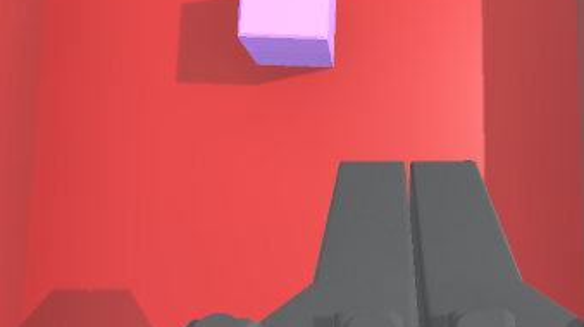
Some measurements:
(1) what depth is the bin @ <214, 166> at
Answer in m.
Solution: The bin @ <214, 166> sits about 0.230 m away.
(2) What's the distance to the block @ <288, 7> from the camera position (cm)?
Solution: 19.2 cm, roughly.
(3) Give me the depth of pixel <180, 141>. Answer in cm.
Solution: Roughly 23.2 cm.
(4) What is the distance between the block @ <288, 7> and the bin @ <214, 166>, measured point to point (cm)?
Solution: The distance is about 6.3 cm.
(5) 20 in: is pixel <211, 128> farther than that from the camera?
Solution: No.
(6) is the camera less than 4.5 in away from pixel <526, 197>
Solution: No.
